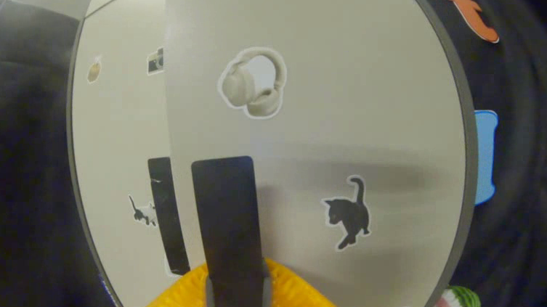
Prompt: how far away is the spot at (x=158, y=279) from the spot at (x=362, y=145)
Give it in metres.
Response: 0.268 metres

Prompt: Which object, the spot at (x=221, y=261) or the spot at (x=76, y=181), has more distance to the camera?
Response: The spot at (x=76, y=181)

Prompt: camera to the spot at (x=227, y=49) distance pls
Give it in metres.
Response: 0.166 metres

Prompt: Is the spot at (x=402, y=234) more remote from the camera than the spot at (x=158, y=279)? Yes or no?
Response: No

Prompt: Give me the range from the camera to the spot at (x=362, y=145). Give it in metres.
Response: 0.151 metres

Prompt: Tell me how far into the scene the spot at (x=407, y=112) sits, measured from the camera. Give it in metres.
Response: 0.145 metres

